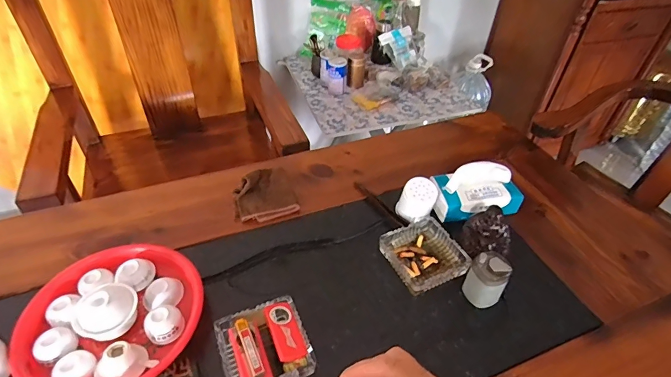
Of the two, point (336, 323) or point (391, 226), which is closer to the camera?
point (336, 323)

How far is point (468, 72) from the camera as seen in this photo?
6.036 feet

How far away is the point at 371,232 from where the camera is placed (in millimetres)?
759

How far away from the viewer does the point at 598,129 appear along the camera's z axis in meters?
1.993

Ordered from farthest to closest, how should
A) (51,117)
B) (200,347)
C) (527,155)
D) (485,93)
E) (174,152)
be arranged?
(485,93) > (174,152) > (51,117) > (527,155) > (200,347)

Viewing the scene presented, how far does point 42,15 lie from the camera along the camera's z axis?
3.776 ft

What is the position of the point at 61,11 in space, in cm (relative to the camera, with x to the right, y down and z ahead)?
(-89.1, -57.5, 127.1)

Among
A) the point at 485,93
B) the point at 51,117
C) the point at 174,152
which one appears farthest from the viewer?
the point at 485,93

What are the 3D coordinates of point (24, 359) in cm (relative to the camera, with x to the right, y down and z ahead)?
(-43.0, 23.6, 54.0)

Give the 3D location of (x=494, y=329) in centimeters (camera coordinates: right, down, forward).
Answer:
(24.8, 21.9, 60.9)

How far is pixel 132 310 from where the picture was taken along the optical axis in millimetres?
579

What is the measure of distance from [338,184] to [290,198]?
0.363ft

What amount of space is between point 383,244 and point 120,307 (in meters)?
0.425

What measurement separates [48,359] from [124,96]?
118.5cm

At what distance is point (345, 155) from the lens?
907mm

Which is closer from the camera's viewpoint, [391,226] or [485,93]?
[391,226]

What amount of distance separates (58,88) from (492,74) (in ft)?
6.408

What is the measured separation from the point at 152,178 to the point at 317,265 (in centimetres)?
111.8

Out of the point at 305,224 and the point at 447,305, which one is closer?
the point at 447,305

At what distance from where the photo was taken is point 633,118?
6.413ft

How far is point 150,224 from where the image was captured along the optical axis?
0.755m

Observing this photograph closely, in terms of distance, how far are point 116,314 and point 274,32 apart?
1.317 metres

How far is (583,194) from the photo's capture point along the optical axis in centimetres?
83.3
